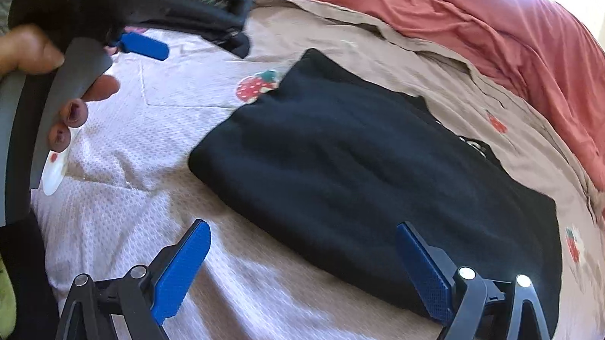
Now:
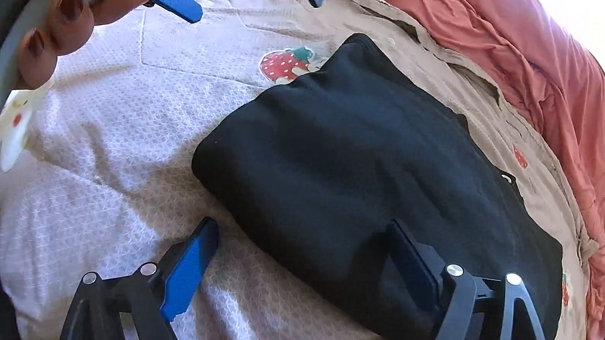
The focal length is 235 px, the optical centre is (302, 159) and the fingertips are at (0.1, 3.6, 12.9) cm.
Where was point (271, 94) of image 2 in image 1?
[239, 112]
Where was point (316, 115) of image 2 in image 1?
[270, 121]
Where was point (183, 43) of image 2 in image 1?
[175, 83]
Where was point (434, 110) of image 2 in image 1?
[381, 98]
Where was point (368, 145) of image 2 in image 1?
[314, 138]
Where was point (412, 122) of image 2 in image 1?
[354, 113]
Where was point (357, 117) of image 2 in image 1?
[303, 117]
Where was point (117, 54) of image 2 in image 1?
[127, 99]
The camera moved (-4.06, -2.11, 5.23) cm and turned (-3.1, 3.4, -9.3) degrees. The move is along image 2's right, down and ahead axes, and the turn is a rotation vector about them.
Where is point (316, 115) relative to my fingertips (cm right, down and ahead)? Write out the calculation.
Same point in image 1: (270, 121)
Lens distortion: small
Without the rotation = (270, 121) rotated by (3.1, -3.4, 9.3) degrees = (263, 102)
Disparity in x = 263 - 316 = -53 px
Pixels from centre = 263 - 302 = -39 px
Depth = (focal length * move right - pixels from centre * move ahead) / disparity = (235 * (-4.06) - (-39) * 5.23) / (-53) = (-954.1 - (-203.97)) / (-53) = -750.13 / (-53) = 14.2 cm
Right of the camera = (x - centre x) * depth / focal length = (316 - 302) * 14.2 / 235 = 0.8 cm
Down from the camera = (y - centre y) * depth / focal length = (115 - 159) * 14.2 / 235 = -2.7 cm
From the fingertips = (right, down, depth) - fingertips = (0.8, -2.7, 14.2) - (0.1, 3.6, 12.9) = (0.7, -6.3, 1.3) cm
Between the fingers? no
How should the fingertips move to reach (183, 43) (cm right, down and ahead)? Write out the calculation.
Same point in image 1: (175, 83)
Lens distortion: large, but it has little effect on this depth
Without the rotation = (175, 83) rotated by (3.1, -3.4, 9.3) degrees = (169, 44)
Disparity in x = 169 - 183 = -14 px
Pixels from centre = 169 - 302 = -133 px
Depth = (focal length * move right - pixels from centre * move ahead) / disparity = (235 * (-4.06) - (-133) * 5.23) / (-14) = (-954.1 - (-695.59)) / (-14) = -258.51 / (-14) = 18.5 cm
Right of the camera ~ -11.6 cm
Down from the camera ~ -11.3 cm
From the fingertips = (right, down, depth) - fingertips = (-11.6, -11.3, 18.5) - (0.1, 3.6, 12.9) = (-11.7, -14.9, 5.6) cm
Between the fingers? no
